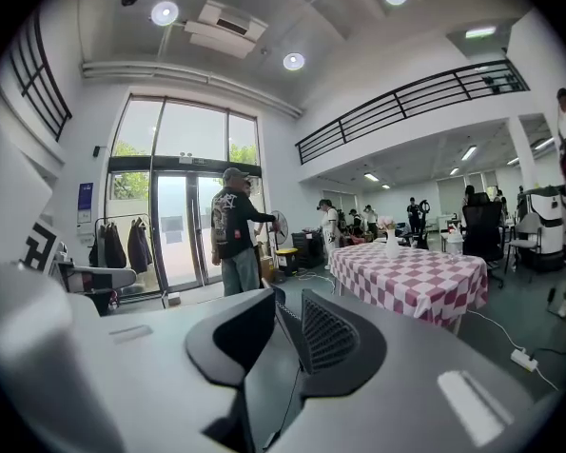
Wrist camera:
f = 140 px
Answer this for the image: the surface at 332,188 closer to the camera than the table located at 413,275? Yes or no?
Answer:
No
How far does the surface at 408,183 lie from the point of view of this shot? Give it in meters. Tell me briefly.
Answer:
The surface at 408,183 sits about 3.91 m away.
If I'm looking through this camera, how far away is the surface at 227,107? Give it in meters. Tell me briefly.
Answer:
Depth: 2.81 m.
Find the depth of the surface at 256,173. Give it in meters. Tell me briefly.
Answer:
That's 3.16 m.
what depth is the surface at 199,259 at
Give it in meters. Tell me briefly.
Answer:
Its depth is about 2.53 m.
